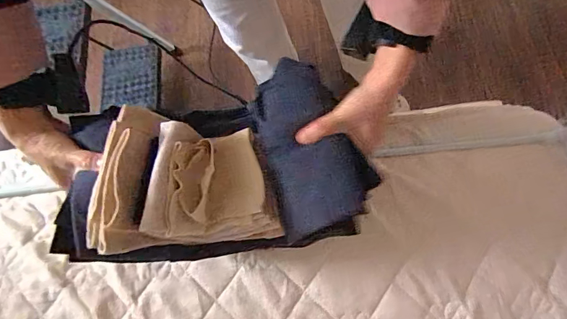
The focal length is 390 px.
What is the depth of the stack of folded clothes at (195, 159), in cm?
45.0
